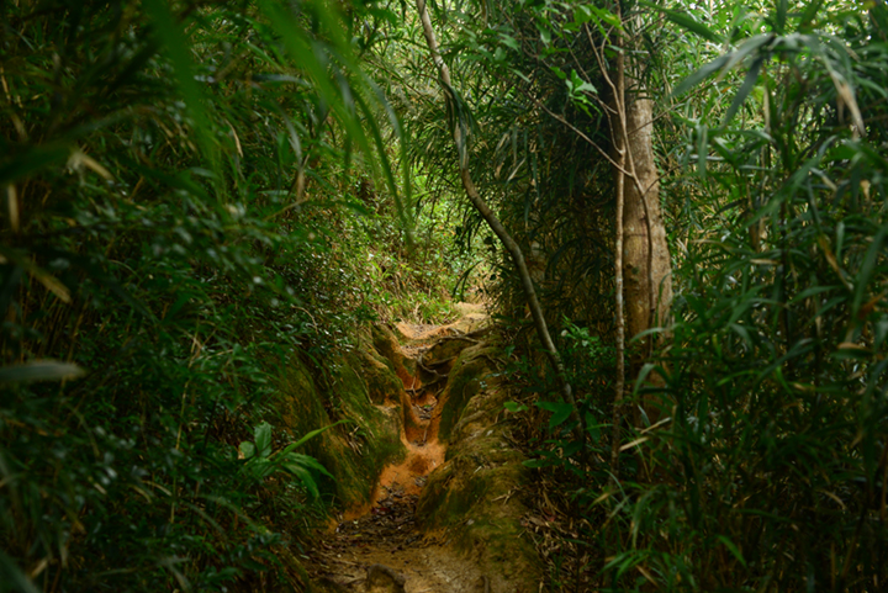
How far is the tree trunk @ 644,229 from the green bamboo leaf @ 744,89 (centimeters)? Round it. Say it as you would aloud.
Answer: one hundred thirty-seven centimetres
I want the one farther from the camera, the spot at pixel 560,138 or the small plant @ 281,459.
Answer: the spot at pixel 560,138
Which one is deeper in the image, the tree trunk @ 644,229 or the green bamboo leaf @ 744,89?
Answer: the tree trunk
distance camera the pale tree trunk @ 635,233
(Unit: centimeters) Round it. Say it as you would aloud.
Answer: three hundred centimetres
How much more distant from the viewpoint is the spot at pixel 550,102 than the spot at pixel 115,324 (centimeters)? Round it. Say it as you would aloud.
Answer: one hundred fifty-six centimetres
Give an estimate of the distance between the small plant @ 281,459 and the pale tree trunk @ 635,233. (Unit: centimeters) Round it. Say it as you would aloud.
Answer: one hundred ninety-six centimetres
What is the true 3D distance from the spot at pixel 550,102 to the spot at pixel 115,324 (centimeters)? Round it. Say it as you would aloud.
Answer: two hundred forty-four centimetres
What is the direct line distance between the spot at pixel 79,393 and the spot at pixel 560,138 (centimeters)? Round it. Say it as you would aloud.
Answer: two hundred sixty-one centimetres
